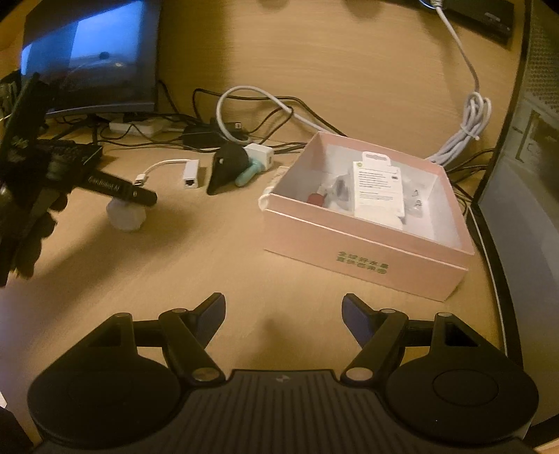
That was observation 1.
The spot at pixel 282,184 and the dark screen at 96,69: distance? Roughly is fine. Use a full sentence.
The distance separating the spot at pixel 282,184 and the dark screen at 96,69 is roughly 48 centimetres.
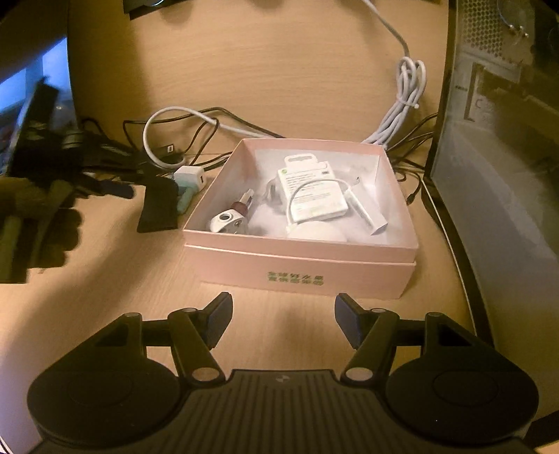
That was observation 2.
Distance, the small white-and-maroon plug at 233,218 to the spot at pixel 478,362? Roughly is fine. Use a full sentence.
The distance from the small white-and-maroon plug at 233,218 to the spot at pixel 478,362 is 23 centimetres.
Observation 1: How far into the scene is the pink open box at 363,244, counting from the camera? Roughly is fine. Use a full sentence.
The depth of the pink open box at 363,244 is 22 centimetres.
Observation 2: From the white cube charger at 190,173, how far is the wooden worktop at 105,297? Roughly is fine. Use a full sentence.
The 3D distance between the white cube charger at 190,173 and the wooden worktop at 105,297 comes to 21 centimetres.
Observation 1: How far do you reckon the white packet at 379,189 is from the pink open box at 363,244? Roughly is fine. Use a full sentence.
The distance of the white packet at 379,189 from the pink open box at 363,244 is about 12 centimetres.
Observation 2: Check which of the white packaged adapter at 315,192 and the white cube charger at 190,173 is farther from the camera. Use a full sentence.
Of the white packaged adapter at 315,192 and the white cube charger at 190,173, the camera is farther from the white cube charger.
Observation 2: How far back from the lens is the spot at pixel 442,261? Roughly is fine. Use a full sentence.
The camera sees the spot at pixel 442,261 at a depth of 26 centimetres.
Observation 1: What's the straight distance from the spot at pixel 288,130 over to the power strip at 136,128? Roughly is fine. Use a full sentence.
Going straight from the spot at pixel 288,130 to the power strip at 136,128 covers 34 centimetres.
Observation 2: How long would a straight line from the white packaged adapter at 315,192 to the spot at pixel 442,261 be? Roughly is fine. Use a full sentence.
From the white packaged adapter at 315,192 to the spot at pixel 442,261 it is 17 centimetres.
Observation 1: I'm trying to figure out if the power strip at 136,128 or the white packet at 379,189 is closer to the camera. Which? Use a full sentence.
Comparing the power strip at 136,128 and the white packet at 379,189, the smaller distance from the camera belongs to the white packet.
